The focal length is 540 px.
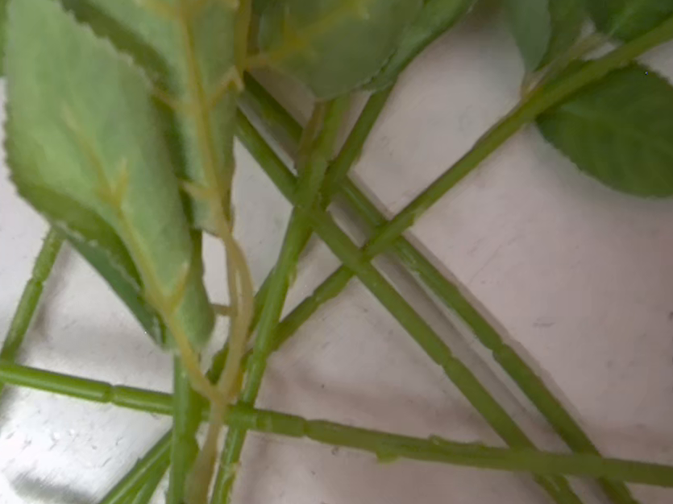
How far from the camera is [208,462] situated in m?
0.094

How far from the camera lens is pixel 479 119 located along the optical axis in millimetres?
180

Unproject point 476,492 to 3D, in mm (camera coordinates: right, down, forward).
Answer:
(38, 65, 167)

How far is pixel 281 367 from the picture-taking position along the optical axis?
162mm

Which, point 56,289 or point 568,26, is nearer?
point 56,289

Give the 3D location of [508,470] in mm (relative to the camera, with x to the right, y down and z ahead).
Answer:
(46, 59, 169)

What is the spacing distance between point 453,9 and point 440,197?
1.88 inches

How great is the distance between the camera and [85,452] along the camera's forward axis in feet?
0.488

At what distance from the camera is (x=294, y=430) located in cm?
15.5

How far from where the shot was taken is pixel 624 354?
7.03 inches

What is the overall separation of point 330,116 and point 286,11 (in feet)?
0.118

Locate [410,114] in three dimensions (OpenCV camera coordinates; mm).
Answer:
(20, -38, 177)

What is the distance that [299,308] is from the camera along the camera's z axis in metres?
0.159

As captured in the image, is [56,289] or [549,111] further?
[549,111]

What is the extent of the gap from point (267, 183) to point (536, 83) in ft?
0.270

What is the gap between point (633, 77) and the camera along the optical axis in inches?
7.19

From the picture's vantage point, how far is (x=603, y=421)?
17.5cm

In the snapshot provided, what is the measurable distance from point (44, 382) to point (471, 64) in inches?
6.18

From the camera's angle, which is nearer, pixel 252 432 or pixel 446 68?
pixel 252 432

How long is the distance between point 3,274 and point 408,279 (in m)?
0.125

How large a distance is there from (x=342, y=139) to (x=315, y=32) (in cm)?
3.8
